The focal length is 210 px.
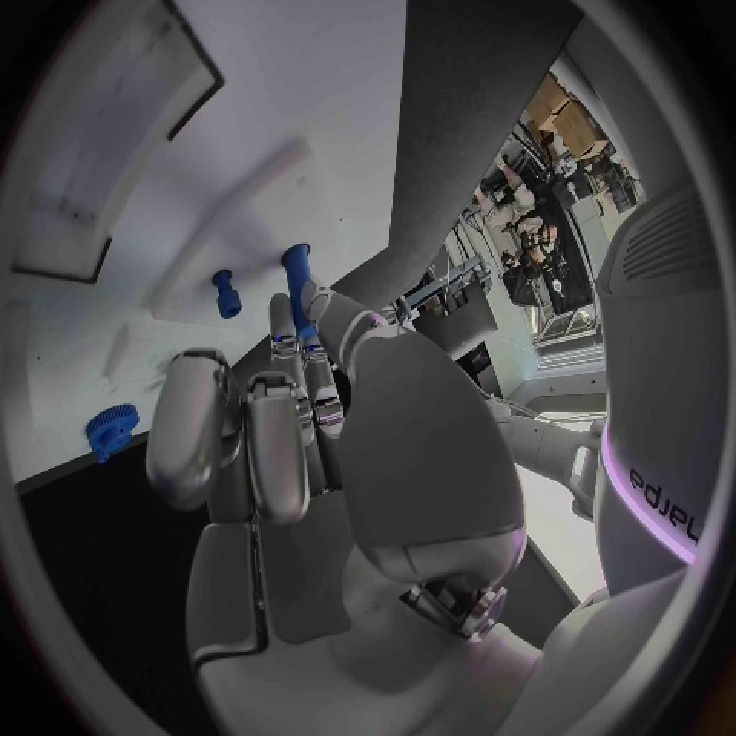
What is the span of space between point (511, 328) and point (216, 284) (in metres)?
3.605

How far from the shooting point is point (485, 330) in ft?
4.184

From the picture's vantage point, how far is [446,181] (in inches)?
6.24

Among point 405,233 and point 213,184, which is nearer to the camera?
point 213,184

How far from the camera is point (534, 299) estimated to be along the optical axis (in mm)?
2204

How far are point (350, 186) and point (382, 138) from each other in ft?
0.102

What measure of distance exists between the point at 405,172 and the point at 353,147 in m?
0.062

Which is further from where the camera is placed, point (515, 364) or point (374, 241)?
point (515, 364)

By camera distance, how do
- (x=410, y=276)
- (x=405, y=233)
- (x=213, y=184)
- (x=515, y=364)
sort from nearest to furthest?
1. (x=213, y=184)
2. (x=405, y=233)
3. (x=410, y=276)
4. (x=515, y=364)

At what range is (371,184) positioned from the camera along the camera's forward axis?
0.382 ft

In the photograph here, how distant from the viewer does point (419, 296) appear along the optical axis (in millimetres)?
1240

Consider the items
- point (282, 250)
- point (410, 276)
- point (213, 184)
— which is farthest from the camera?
point (410, 276)

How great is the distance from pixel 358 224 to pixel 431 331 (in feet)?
4.324

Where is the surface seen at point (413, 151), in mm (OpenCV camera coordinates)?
(34, -117, 108)

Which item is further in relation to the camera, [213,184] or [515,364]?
[515,364]

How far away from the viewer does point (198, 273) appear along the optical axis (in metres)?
0.083

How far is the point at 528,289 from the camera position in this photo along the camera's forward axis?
7.169 feet

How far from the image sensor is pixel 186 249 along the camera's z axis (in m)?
0.070

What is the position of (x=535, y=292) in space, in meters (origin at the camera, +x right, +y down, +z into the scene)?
(2.387, -0.825, 2.169)

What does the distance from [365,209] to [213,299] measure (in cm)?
11.9

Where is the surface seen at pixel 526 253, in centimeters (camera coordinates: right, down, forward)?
(195.4, -107.8, 184.7)

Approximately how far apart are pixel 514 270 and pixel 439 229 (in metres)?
2.883

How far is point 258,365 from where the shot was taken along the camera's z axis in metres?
0.332
